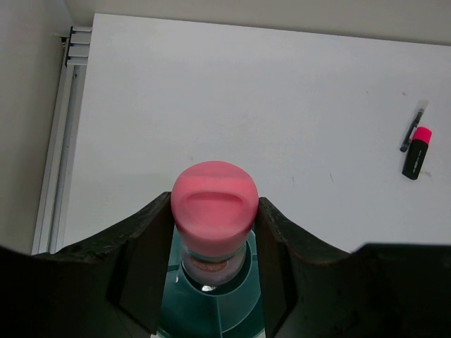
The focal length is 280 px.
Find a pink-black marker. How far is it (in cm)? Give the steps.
Position in the image: (418, 147)
Opposite edges: (408, 150), (425, 155)
Span in the image = √((425 − 408)² + (155 − 150)²) = 18 px
Real span ≈ 2.9 cm
Distance from the camera = focal length × real span / span in the image = 280 × 2.9 / 18 = 45.1 cm
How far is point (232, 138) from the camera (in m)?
0.42
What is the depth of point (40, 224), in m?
0.35
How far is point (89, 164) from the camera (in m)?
0.36
